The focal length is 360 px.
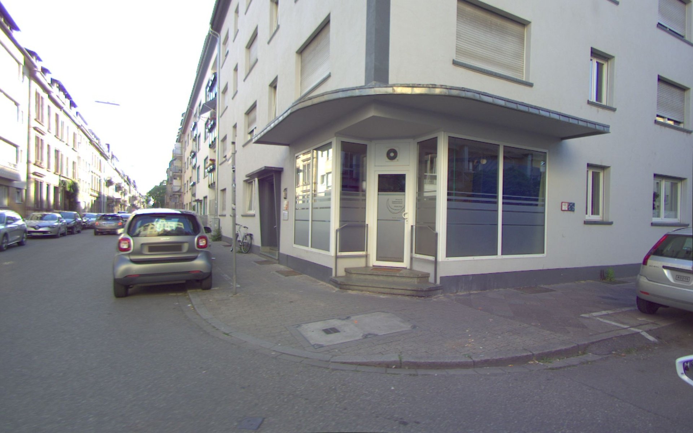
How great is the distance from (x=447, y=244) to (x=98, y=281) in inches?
284

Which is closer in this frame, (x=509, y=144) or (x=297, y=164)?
(x=509, y=144)

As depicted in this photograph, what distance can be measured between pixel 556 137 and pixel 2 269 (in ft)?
44.5

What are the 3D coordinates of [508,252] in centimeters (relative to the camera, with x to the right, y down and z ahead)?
(347, 70, 774)

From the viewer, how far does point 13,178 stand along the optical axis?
25.0 meters

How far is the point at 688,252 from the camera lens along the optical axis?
17.2 feet

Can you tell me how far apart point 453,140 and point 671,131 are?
26.9 ft

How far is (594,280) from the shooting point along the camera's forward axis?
8735mm

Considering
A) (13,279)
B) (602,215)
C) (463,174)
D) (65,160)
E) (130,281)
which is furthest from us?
(65,160)

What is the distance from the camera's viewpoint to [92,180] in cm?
5673

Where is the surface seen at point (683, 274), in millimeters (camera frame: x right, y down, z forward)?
(4856, 776, 5166)

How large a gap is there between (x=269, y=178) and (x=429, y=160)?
5.36m

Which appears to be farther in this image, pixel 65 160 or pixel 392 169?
pixel 65 160

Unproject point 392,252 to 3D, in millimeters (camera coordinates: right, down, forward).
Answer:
(940, 697, 7703)

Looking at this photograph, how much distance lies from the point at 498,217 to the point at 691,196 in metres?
9.03

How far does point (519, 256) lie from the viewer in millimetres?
7905

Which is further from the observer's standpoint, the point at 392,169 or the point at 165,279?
the point at 392,169

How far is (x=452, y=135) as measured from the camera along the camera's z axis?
6.96 meters

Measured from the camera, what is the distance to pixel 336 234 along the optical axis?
7.51 m

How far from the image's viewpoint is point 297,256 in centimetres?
909

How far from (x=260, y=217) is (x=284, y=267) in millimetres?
3328

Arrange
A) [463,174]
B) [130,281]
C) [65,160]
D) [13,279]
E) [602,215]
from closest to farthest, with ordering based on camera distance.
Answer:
[130,281]
[13,279]
[602,215]
[463,174]
[65,160]

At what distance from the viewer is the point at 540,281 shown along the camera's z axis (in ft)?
27.0
